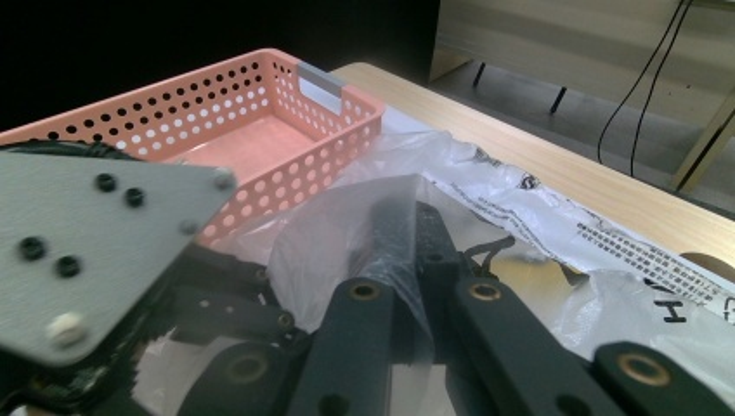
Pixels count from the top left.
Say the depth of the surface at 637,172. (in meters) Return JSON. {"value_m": 1.361}
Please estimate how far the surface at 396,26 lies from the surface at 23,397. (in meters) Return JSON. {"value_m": 1.234}
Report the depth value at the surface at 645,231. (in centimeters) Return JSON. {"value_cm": 34.1}
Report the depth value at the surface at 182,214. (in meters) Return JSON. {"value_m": 0.107}
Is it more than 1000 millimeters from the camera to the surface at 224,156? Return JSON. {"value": false}
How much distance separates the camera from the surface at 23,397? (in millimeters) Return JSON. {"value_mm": 100}
